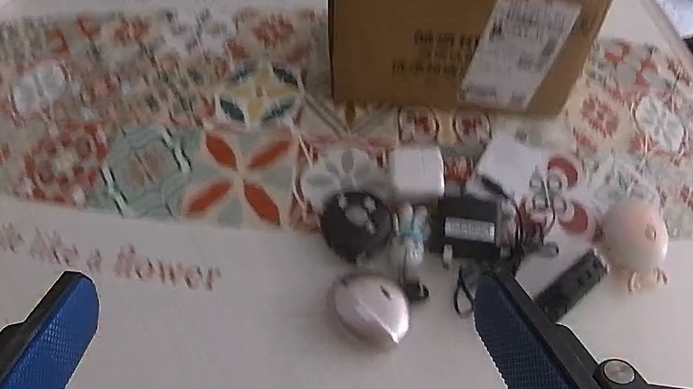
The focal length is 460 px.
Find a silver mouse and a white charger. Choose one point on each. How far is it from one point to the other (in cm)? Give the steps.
Silver mouse: at (368, 308), depth ≈ 28.6 cm
White charger: at (416, 172), depth ≈ 35.1 cm
Gap in the image plane ≈ 9.9 cm
Depth gap = 35.1 - 28.6 = 6.5 cm
Straight-line distance = √(gap in the image plane² + depth gap²) = √(9.9² + 6.5²) = 11.8 cm
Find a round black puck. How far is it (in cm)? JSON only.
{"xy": [355, 224], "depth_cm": 32.9}
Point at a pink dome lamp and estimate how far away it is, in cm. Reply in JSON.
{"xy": [636, 239], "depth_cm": 28.8}
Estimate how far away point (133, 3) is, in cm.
58.2
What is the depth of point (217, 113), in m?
0.443
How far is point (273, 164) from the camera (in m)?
0.401
